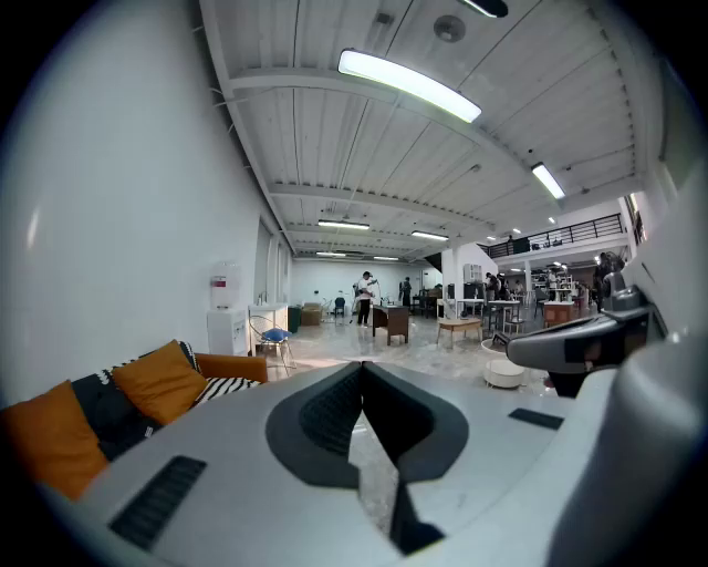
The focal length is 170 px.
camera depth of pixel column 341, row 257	5.353 meters
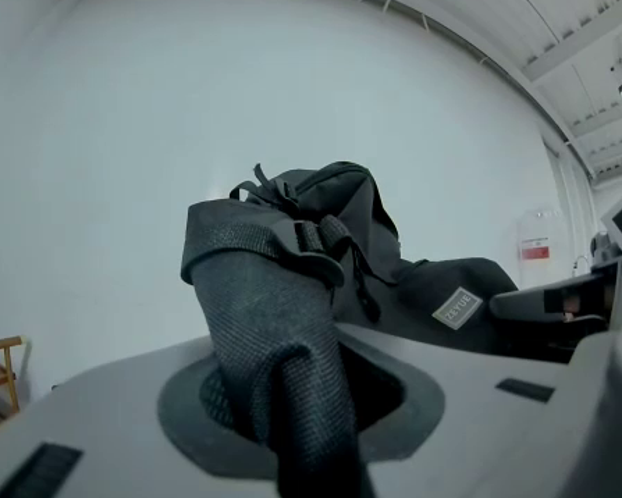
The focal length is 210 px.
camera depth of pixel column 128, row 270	0.452 meters
